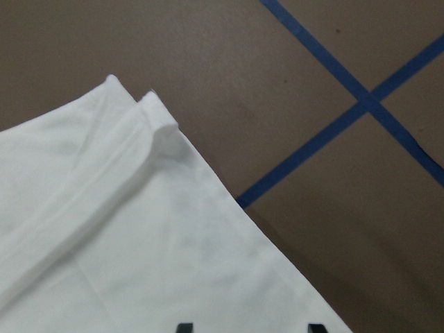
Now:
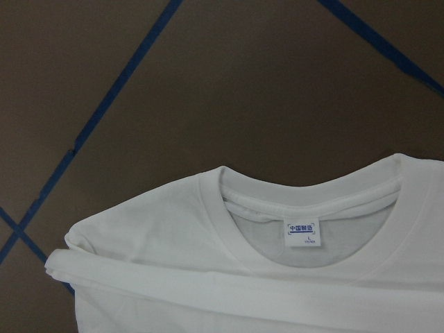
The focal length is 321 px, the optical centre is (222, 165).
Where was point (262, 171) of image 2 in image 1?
out of view
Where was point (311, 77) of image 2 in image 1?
out of view
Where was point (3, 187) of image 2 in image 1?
out of view
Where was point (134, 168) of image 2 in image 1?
out of view
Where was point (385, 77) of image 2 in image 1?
out of view
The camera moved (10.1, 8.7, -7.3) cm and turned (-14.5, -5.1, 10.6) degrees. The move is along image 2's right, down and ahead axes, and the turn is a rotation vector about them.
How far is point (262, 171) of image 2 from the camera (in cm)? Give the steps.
Same point in image 1: out of view, so can't triangulate
Depth by eye: about 29.0 cm
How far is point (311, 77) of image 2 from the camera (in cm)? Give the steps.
Same point in image 1: out of view, so can't triangulate
Depth by eye: about 27.1 cm
